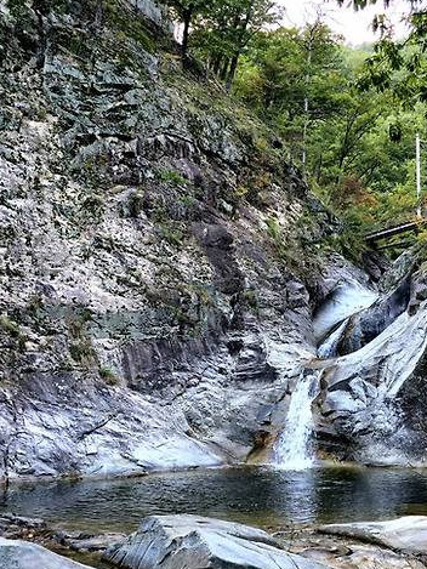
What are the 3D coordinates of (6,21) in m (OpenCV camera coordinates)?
(-9.14, -11.49, 29.37)

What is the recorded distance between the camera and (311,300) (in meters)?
31.5

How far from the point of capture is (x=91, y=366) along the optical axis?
20.8 m

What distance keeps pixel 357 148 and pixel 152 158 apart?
1933 centimetres

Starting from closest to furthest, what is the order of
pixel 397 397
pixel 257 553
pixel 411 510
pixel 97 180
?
pixel 257 553, pixel 411 510, pixel 397 397, pixel 97 180

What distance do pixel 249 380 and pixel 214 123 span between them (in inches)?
640

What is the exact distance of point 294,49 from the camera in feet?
133

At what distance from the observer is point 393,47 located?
6448 mm

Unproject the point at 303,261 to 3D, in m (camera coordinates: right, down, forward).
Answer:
(4.86, -1.14, 32.88)

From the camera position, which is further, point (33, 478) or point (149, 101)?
point (149, 101)

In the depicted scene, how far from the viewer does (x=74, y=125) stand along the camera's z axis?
28213mm

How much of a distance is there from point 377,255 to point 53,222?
23.7 metres

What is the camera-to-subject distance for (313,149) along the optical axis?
4347cm

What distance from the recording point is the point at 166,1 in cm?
3585

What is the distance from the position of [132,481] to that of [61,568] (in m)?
10.3

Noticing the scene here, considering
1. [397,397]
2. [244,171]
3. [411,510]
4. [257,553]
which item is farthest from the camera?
[244,171]

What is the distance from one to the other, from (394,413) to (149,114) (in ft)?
61.3

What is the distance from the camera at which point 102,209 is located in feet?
86.0

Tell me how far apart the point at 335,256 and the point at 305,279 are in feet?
14.0

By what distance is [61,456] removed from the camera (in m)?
17.6

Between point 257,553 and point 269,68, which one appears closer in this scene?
point 257,553

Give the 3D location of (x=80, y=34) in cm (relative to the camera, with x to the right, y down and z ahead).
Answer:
(-647, -1206, 3222)

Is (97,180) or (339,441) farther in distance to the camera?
(97,180)
